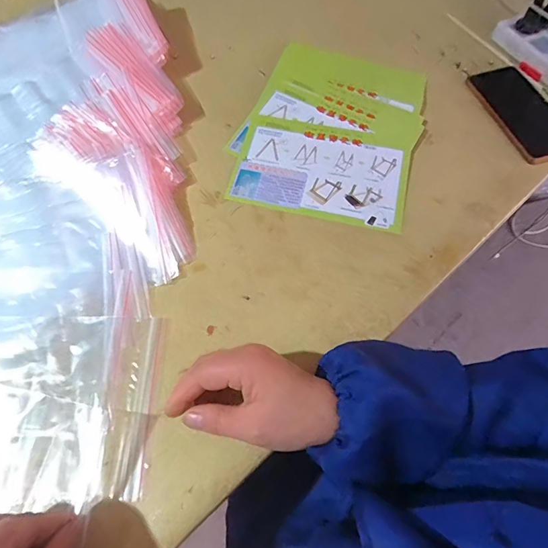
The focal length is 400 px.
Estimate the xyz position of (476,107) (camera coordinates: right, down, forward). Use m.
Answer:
(0.268, -0.220, 0.522)

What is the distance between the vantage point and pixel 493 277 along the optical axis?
3.843 feet

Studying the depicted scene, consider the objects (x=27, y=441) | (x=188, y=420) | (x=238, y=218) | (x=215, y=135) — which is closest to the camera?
(x=188, y=420)

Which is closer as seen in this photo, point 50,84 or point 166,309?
point 166,309

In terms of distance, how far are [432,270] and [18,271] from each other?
437mm

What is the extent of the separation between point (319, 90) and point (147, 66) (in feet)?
0.745

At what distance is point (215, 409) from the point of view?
0.307m

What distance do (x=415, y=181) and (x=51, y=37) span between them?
54.1 cm

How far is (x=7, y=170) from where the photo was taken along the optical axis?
46.0 cm

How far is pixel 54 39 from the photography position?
0.550 m

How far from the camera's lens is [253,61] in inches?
22.70

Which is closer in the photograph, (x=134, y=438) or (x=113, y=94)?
(x=134, y=438)

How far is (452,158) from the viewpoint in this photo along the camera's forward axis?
1.607 ft

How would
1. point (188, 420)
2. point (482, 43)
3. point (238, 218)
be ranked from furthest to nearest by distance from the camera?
point (482, 43)
point (238, 218)
point (188, 420)

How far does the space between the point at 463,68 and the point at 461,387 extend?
486 mm

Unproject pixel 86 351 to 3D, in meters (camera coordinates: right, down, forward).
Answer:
(-0.181, 0.074, 0.386)

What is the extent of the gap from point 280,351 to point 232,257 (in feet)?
0.379

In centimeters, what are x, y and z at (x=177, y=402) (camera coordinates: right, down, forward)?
(-7.7, 10.2, 31.9)

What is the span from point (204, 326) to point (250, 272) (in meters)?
0.075

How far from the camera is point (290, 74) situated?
547mm

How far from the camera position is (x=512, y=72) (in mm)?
567

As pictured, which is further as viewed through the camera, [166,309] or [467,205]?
[467,205]

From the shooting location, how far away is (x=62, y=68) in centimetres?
52.3
